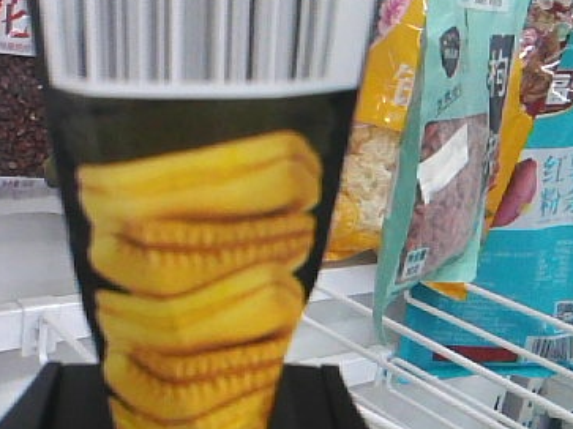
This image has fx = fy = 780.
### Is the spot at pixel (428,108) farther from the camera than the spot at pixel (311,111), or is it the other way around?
That would be the spot at pixel (428,108).

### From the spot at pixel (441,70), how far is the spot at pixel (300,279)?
Roughly 24.8 centimeters in a straight line.

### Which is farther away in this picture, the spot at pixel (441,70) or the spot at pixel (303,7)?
The spot at pixel (441,70) is further away.

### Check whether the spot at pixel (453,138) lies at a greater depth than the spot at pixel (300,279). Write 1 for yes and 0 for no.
1

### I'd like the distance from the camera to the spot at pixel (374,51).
The camera is 61.8 centimeters from the spot at pixel (374,51).

